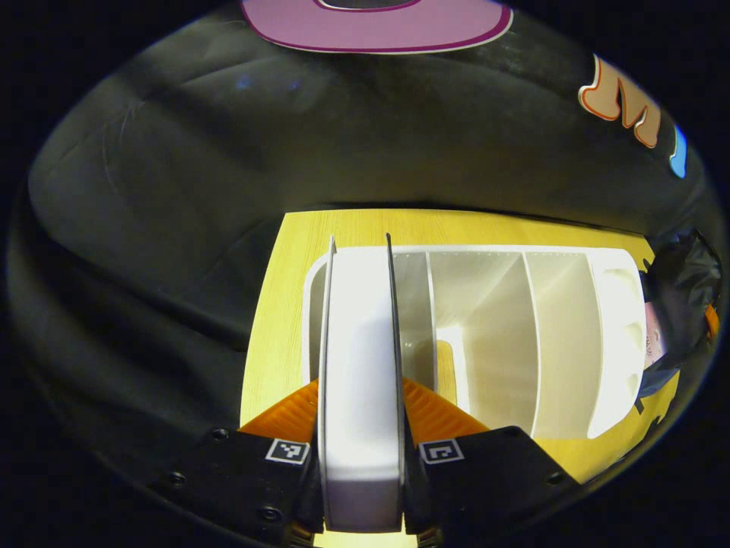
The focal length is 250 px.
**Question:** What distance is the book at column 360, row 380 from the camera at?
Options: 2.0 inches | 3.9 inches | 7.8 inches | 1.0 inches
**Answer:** 3.9 inches

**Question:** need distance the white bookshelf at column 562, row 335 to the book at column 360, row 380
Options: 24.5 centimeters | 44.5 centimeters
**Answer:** 24.5 centimeters

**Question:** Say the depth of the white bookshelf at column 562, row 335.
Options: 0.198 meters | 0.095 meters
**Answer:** 0.198 meters

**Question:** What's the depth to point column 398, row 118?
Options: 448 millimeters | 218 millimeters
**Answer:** 218 millimeters

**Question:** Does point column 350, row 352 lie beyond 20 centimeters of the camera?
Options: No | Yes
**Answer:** No

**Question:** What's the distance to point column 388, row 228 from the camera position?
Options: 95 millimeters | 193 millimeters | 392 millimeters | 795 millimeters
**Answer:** 392 millimeters

